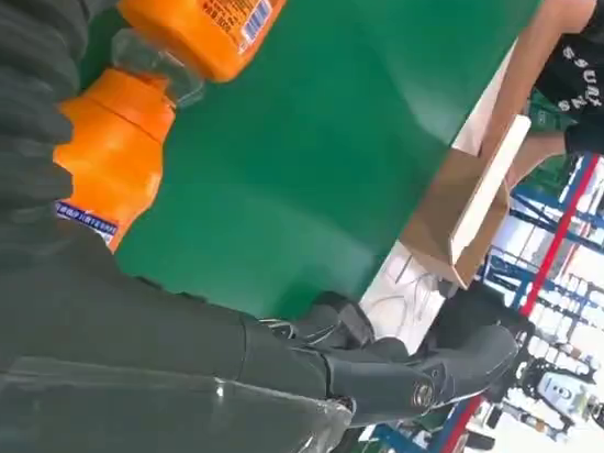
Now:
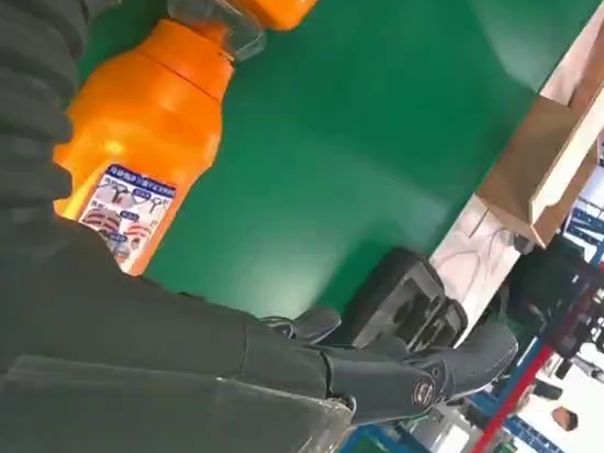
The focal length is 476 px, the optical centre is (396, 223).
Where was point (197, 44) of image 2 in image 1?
[142, 91]
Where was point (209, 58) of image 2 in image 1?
[153, 104]
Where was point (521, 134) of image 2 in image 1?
[437, 183]
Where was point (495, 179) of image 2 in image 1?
[416, 224]
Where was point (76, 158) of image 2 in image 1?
hidden
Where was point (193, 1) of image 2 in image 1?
[138, 54]
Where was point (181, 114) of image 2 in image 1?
[126, 155]
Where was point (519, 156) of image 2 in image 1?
[437, 203]
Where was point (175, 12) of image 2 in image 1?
[120, 63]
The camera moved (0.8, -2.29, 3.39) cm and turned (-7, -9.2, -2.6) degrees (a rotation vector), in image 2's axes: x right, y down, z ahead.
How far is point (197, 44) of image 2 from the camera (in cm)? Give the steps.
Match in image 1: (142, 91)
Lens distortion: small
With the camera's turn undone = (142, 91) rotated by (7, 9.2, 2.6) degrees = (232, 28)
Parallax in x = 232 - 197 = 35 px
Pixels from centre = 232 - 396 = -164 px
Depth = (focal length * move right - pixels from centre * move ahead) / parallax = (476 * 0.8 - (-164) * 3.39) / 35 = (380.8 - (-555.96)) / 35 = 936.76 / 35 = 26.8 cm
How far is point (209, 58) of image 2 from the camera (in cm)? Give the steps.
Match in image 1: (153, 104)
Lens distortion: small
With the camera's turn undone = (153, 104) rotated by (7, 9.2, 2.6) degrees = (242, 41)
Parallax in x = 242 - 209 = 33 px
Pixels from centre = 242 - 396 = -154 px
Depth = (focal length * move right - pixels from centre * move ahead) / parallax = (476 * 0.8 - (-154) * 3.39) / 33 = (380.8 - (-522.06)) / 33 = 902.86 / 33 = 27.4 cm
